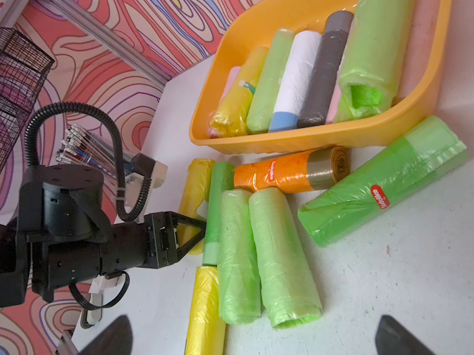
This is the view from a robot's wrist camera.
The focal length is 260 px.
<question>Is the gap between the fingertips and the orange roll @ <280, 176> smaller than 100mm?</question>
<answer>No.</answer>
<question>How far vertically does the long yellow roll @ <203, 332> sit from the gripper's forward line, in the gripper's own frame? No need to be exact.</question>
<answer>Target offset 204mm down.</answer>
<question>Check the distance from my fingertips to the labelled green roll @ <382, 182>. No need to be exact.</question>
<answer>It measures 188mm.</answer>
<question>How far must I translate sideways so my jaws align with the fatter green roll @ <237, 255>? No need to be exact.</question>
<answer>20mm to the left, more or less.</answer>
<question>Lateral offset direction of the long yellow roll @ <203, 332> relative to the TCP: left or right?</question>
<answer>Confirmed: left.</answer>
<question>Along the approach axis only, how far from the fingertips to the fatter green roll @ <237, 255>? No need to be exact.</question>
<answer>176mm ahead.</answer>
<question>how far do the fingers have to go forward to get to the long yellow roll @ <203, 332>
No need to be exact.</question>
<answer>Roughly 143mm ahead of the tips.</answer>
